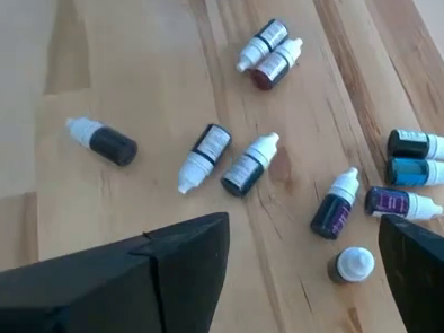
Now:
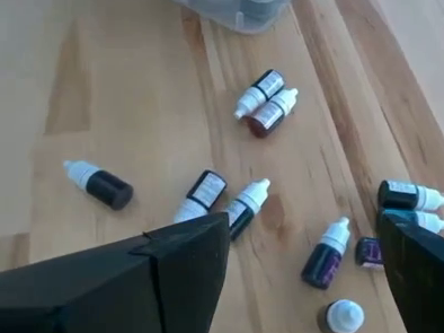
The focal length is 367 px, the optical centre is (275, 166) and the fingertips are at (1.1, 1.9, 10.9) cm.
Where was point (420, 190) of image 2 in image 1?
[431, 138]
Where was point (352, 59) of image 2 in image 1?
[358, 7]
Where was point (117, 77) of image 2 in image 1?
[115, 33]
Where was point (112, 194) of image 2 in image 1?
[116, 151]
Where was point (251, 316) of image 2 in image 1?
[261, 266]
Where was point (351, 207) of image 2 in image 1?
[359, 157]
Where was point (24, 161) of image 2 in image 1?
[26, 121]
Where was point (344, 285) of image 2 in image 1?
[354, 233]
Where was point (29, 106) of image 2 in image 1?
[28, 65]
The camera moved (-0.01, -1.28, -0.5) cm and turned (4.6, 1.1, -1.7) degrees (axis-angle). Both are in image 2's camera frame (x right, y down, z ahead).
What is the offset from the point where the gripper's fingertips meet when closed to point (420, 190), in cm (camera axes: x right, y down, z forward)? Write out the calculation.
Same point in image 1: (431, 138)
Lens distortion: small
With the camera's turn undone = (431, 138) rotated by (-4.6, -1.1, 1.7) degrees = (423, 172)
Disparity in y = 172 - 190 = -18 px
Pixels from centre = 172 - 166 = 6 px
Depth = (focal length * move down - pixels from centre * move ahead) / disparity = (367 * (-1.28) - 6 * (-0.5)) / (-18) = (-469.76 - (-3)) / (-18) = -466.76 / (-18) = 25.9 cm
Right of the camera = (x - centre x) * depth / focal length = (420 - 275) * 25.9 / 367 = 10.2 cm
Down from the camera = (y - centre y) * depth / focal length = (190 - 166) * 25.9 / 367 = 1.7 cm
Offset = (right, down, depth) - fingertips = (10.2, 1.7, 25.9) - (1.1, 1.9, 10.9) = (9.1, -0.2, 15.0) cm
Would the fingertips close on that exact spot? no
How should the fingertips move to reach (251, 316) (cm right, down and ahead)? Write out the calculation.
Same point in image 1: (261, 266)
Lens distortion: small
With the camera's turn undone = (261, 266) rotated by (-4.6, -1.1, 1.7) degrees = (250, 298)
Disparity in y = 298 - 316 = -18 px
Pixels from centre = 298 - 166 = 132 px
Depth = (focal length * move down - pixels from centre * move ahead) / disparity = (367 * (-1.28) - 132 * (-0.5)) / (-18) = (-469.76 - (-66)) / (-18) = -403.76 / (-18) = 22.4 cm
Right of the camera = (x - centre x) * depth / focal length = (251 - 275) * 22.4 / 367 = -1.5 cm
Down from the camera = (y - centre y) * depth / focal length = (316 - 166) * 22.4 / 367 = 9.2 cm
Offset = (right, down, depth) - fingertips = (-1.5, 9.2, 22.4) - (1.1, 1.9, 10.9) = (-2.6, 7.3, 11.5) cm
Would the fingertips close on that exact spot? no
